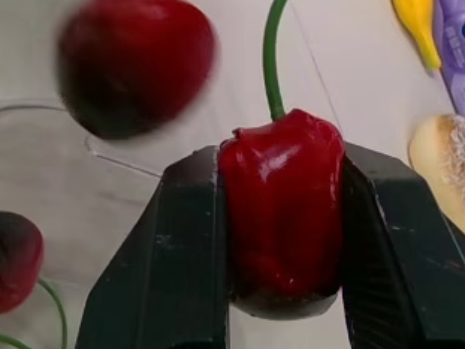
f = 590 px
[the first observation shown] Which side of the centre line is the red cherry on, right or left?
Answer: Left
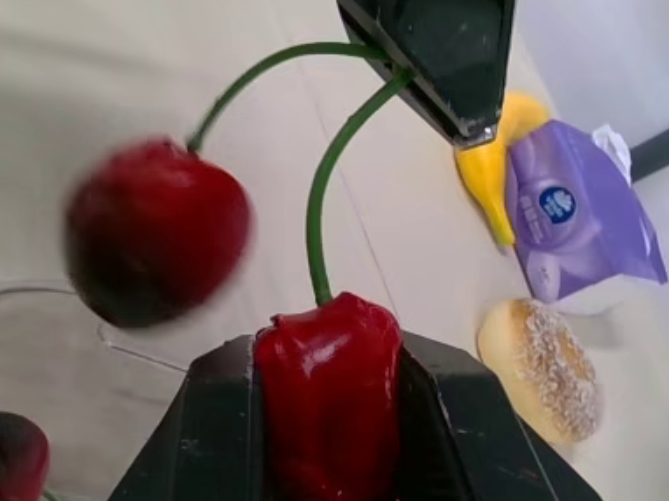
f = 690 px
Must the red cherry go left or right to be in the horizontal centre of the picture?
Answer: Right
